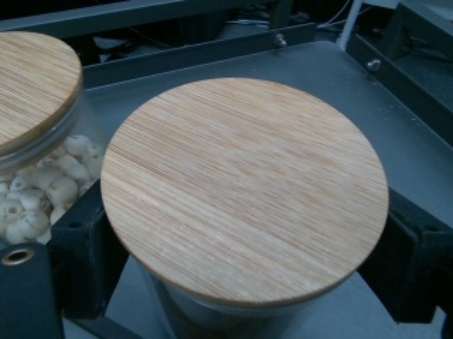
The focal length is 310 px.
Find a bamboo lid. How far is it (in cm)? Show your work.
Pixel: (242, 187)
Edges: (103, 165), (385, 218)
Apparent span = √((385 - 103)² + (218 - 165)²) = 287 px
Actual span ≈ 6.2 cm
Distance from the camera = focal length × actual span / apparent span = 310 × 6.2 / 287 = 6.7 cm
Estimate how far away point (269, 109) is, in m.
0.081
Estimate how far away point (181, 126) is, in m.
0.078
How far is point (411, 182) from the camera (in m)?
0.184
